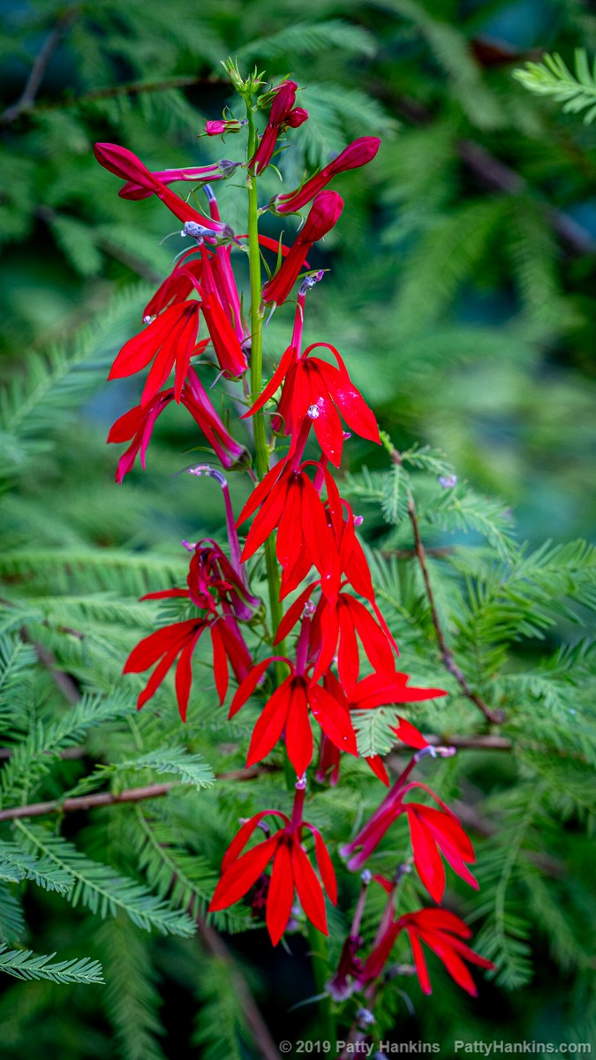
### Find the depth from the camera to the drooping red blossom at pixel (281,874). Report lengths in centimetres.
23.8 cm

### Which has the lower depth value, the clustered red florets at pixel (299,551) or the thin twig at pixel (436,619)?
the clustered red florets

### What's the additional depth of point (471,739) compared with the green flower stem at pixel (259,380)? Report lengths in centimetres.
7.0 cm

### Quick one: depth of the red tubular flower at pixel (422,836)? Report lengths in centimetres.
24.7 cm

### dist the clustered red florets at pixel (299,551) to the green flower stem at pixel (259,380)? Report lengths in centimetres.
4.4 cm

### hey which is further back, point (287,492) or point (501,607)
point (501,607)

